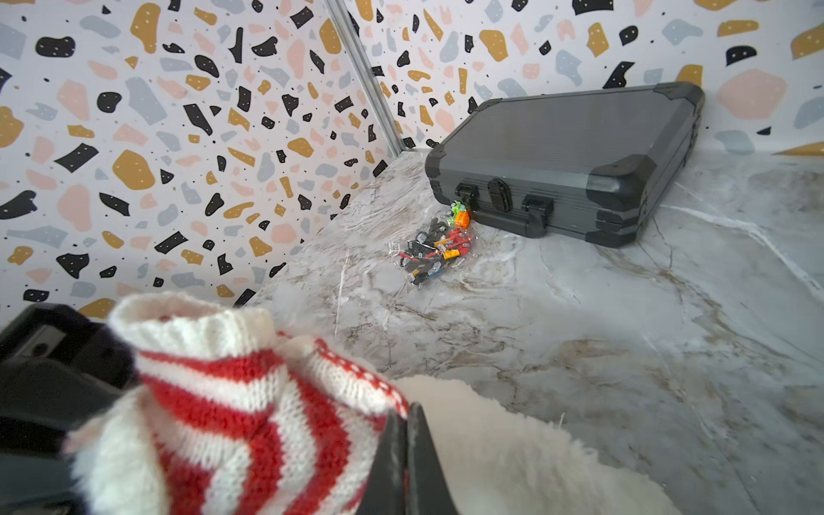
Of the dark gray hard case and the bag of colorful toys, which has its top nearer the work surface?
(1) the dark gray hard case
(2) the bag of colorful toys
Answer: (2) the bag of colorful toys
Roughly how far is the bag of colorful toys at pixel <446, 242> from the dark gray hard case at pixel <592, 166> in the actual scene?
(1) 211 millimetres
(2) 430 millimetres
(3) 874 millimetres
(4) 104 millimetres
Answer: (1) 211 millimetres
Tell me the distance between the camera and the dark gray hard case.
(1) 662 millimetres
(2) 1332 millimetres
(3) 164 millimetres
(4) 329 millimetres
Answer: (4) 329 millimetres
